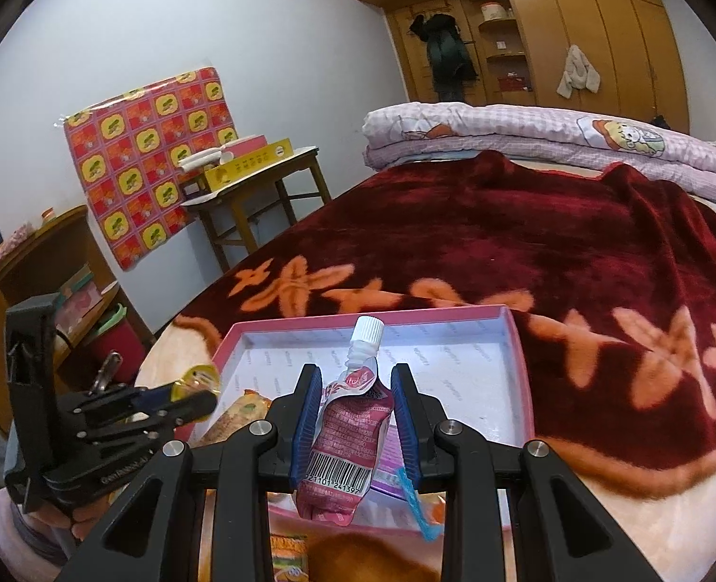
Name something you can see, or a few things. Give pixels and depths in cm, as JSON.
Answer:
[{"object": "pink jelly pouch", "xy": [353, 434], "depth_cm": 10.0}]

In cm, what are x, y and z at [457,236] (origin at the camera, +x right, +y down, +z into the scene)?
(14.4, -8.0, 40.5)

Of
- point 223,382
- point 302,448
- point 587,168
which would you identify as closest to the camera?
point 302,448

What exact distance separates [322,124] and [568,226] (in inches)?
78.13

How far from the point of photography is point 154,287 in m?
1.13

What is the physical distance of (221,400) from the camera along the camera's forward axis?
0.27 metres

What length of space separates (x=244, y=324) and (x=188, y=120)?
1392 millimetres

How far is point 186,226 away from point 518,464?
4.969ft

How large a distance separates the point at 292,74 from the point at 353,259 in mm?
1888

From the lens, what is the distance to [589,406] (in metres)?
0.16

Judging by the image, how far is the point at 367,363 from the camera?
121 mm

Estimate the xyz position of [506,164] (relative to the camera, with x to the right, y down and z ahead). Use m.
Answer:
(0.356, -0.306, 0.597)

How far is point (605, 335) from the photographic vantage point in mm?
185

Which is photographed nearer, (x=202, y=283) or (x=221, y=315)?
(x=221, y=315)

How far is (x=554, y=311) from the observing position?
0.24m

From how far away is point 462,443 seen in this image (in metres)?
0.07

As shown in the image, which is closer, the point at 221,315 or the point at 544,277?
the point at 544,277

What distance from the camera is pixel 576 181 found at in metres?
0.52
